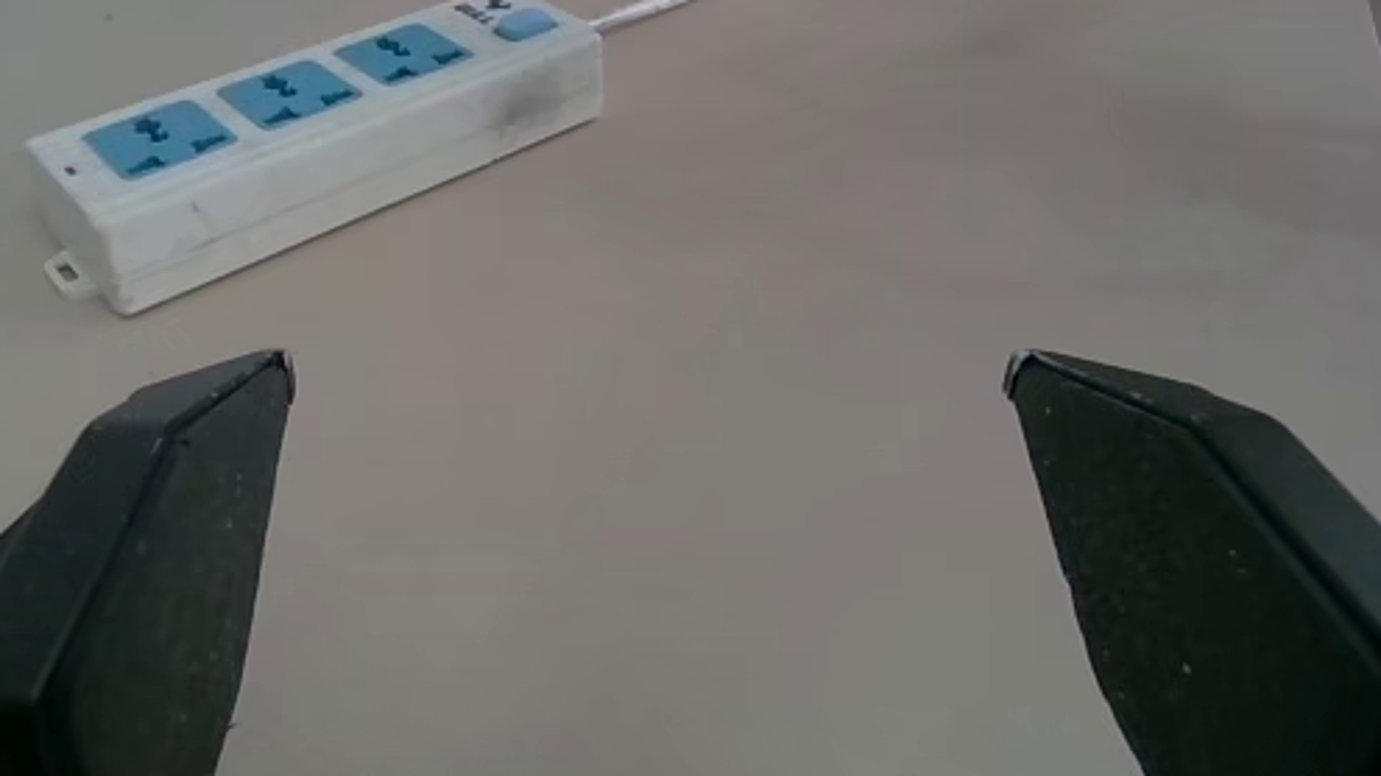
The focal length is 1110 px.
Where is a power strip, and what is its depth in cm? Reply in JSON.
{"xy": [174, 191], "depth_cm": 29.3}
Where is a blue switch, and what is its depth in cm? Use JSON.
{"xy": [528, 23], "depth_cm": 36.1}
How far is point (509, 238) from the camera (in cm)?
32.7
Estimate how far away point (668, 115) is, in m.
0.385
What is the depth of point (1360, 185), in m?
0.343
